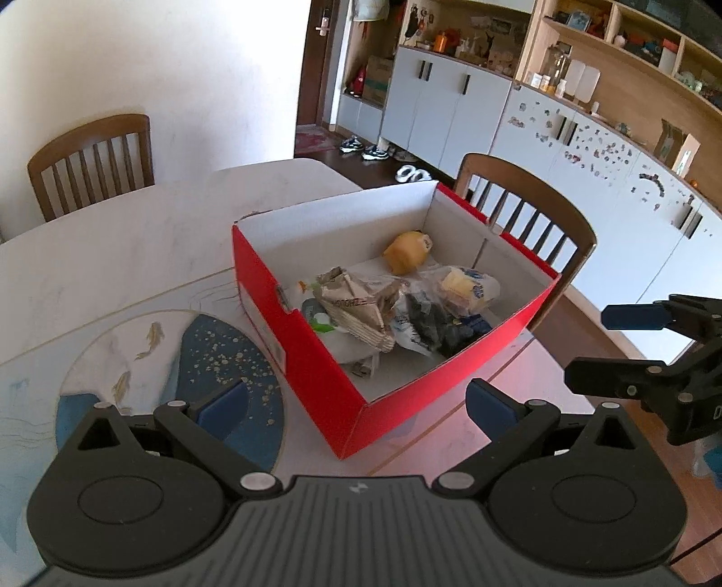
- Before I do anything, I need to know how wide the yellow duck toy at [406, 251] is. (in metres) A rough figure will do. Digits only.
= 0.07
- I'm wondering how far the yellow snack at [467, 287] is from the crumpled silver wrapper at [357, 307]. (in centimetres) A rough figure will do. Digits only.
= 14
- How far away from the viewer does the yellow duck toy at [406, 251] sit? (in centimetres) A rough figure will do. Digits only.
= 41
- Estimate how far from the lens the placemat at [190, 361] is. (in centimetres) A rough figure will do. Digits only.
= 31
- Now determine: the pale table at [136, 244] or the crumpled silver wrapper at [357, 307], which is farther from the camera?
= pale table
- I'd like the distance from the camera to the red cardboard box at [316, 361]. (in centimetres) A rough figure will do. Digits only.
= 23
